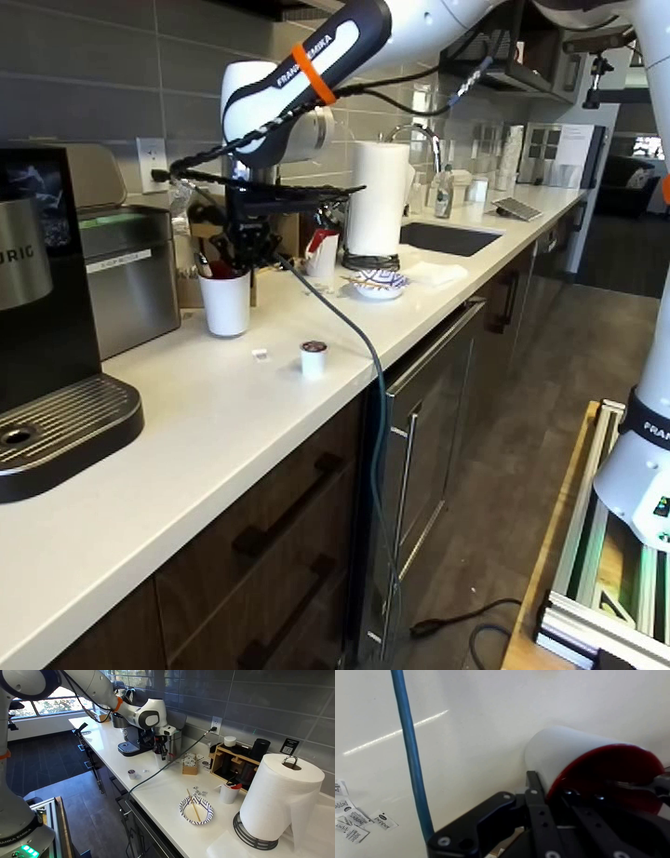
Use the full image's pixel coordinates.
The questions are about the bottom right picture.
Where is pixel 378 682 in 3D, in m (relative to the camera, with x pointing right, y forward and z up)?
(-0.139, 0.213, 0.091)

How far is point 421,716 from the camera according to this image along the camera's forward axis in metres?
0.230

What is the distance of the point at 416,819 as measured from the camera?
11.86 inches

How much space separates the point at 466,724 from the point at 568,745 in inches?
5.33

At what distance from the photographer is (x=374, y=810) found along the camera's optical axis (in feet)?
0.958

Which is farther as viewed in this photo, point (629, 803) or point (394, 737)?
point (394, 737)

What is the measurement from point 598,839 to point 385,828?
334mm

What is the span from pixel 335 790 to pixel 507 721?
26.4 cm

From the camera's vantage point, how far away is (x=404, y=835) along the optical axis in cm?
31.5

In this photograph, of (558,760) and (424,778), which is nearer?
(558,760)

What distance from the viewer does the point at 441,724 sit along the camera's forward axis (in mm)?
234

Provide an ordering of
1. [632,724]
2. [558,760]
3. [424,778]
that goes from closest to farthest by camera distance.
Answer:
1. [558,760]
2. [632,724]
3. [424,778]

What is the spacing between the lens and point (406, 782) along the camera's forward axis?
10.66 inches

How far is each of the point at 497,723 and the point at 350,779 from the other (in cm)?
22.0

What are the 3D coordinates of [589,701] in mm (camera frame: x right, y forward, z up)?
(100, 224, 74)

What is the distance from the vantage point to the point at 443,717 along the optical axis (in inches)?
9.08

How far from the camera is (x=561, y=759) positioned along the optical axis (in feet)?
0.431
